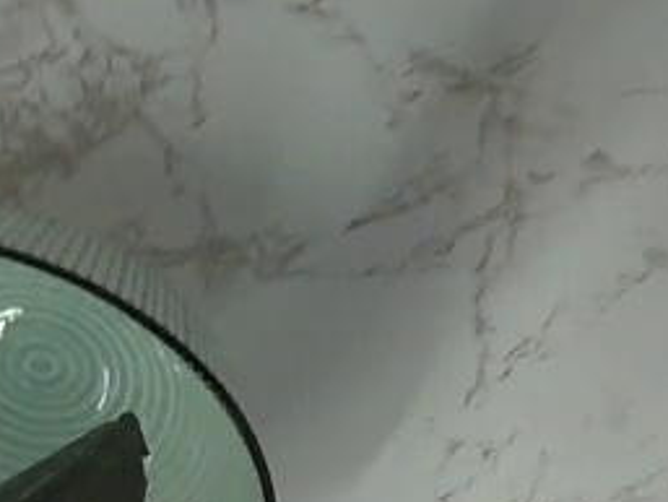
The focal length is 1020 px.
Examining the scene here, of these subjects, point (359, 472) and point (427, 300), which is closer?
point (427, 300)

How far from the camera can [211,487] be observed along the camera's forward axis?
0.20m

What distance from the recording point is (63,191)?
0.706ft

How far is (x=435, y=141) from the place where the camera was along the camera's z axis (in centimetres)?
20.9

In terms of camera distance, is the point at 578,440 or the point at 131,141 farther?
the point at 578,440

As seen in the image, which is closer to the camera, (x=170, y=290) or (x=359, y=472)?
(x=170, y=290)

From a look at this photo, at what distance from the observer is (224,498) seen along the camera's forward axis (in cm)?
19.0

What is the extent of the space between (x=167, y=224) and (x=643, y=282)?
105mm

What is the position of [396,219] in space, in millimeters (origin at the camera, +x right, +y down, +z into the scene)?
(14, -6, 217)

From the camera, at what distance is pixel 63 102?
207 millimetres

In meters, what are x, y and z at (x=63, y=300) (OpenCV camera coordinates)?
(-0.055, 0.010, 0.215)

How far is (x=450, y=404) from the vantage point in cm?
23.8

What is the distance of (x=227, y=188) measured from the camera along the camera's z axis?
21.4 cm

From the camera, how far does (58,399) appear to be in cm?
22.4

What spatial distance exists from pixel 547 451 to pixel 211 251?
9.5 cm

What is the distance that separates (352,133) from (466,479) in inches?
3.70

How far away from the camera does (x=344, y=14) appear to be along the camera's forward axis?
7.78 inches

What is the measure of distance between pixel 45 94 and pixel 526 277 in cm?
10.6

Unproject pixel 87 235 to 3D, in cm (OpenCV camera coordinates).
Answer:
(-5.1, -0.3, 21.9)

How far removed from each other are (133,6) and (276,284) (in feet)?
0.21
